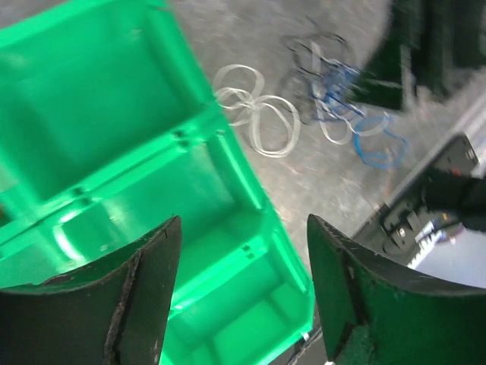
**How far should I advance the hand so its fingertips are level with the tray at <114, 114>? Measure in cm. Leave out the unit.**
16.2

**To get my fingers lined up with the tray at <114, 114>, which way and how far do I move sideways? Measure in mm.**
left 129

